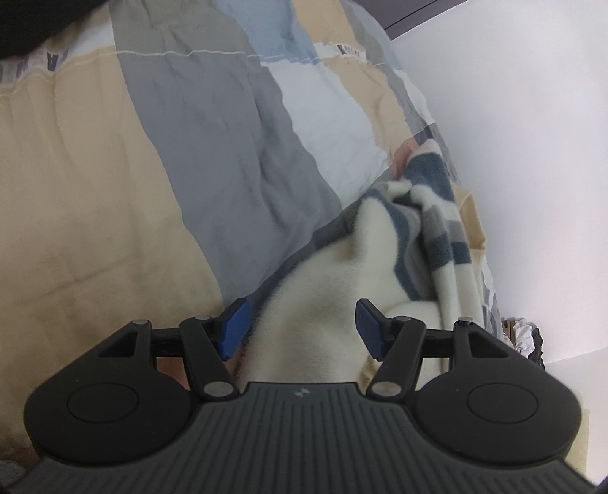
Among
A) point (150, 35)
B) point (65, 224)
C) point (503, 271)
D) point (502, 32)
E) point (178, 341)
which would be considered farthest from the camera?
point (503, 271)

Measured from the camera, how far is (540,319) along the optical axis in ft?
4.21

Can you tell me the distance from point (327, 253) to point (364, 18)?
0.86 meters

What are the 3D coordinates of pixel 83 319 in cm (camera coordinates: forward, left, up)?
(11.7, 11.9, -4.2)

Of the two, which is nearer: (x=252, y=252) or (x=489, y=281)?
(x=252, y=252)

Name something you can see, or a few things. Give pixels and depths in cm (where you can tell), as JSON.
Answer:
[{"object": "cream fleece garment", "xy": [334, 288]}, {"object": "white wall", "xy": [524, 125], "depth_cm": 94.9}]

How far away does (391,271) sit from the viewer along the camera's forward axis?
1.004 feet

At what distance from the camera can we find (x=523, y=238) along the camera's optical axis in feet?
3.88

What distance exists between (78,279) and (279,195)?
0.17 m

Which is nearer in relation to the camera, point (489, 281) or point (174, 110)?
point (174, 110)

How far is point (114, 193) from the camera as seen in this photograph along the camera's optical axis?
0.472ft

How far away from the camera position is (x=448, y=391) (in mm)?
57

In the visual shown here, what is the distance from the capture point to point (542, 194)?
103.8cm

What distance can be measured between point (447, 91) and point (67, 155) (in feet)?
4.51

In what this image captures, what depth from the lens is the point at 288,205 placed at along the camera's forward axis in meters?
0.25

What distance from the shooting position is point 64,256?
0.12m

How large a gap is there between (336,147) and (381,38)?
2.289 ft

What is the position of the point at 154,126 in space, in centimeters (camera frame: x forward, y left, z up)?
(17.1, 10.6, 7.9)
